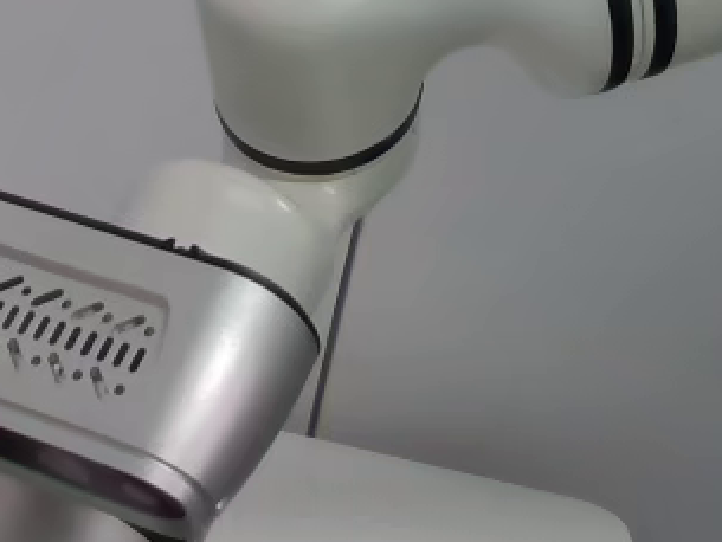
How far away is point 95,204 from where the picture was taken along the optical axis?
0.850 metres

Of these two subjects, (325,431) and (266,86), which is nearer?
(266,86)

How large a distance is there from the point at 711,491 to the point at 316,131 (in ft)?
1.920

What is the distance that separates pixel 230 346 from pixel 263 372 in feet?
0.033

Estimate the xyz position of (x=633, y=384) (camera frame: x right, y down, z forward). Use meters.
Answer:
(0.161, 0.068, 0.872)

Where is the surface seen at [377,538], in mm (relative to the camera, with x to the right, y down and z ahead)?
(8, 137, 740)

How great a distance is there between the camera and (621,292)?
86.0 centimetres

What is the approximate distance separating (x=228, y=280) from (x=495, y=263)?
21.62 inches

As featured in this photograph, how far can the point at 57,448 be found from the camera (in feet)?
0.989

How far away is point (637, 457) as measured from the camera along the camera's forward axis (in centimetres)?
88.3

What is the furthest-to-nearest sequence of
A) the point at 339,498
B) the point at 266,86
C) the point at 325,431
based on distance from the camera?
the point at 325,431 > the point at 339,498 > the point at 266,86

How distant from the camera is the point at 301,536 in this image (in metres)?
0.722

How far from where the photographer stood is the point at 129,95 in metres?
0.836

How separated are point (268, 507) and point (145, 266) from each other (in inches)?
17.49

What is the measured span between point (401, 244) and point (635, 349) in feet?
0.495

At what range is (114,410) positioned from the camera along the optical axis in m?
0.304

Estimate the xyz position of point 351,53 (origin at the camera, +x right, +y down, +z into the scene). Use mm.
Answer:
(-2, -54, 361)

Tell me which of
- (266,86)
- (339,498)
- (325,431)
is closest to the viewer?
(266,86)

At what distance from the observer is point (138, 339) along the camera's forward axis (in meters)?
0.311

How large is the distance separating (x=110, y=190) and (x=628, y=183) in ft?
0.988

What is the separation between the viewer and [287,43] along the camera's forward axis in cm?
35.7

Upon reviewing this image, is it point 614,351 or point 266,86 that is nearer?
point 266,86
